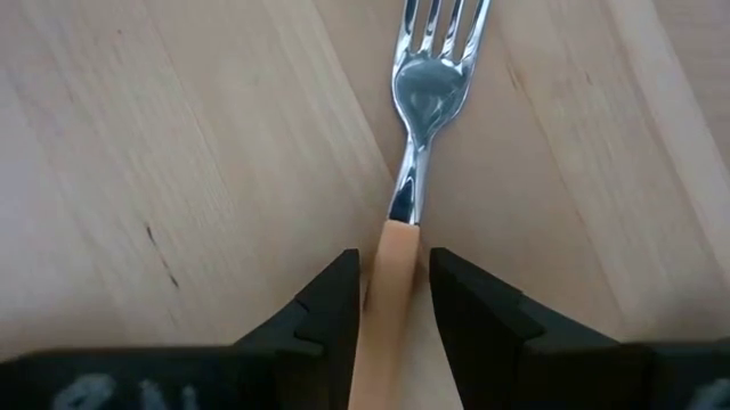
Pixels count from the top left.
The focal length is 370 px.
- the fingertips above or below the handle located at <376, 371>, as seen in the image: above
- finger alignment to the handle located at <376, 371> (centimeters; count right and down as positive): [-0.7, 2.4]
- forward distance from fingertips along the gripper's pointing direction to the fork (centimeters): 1.2
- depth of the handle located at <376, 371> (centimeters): 10.2
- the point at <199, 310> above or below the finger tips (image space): below
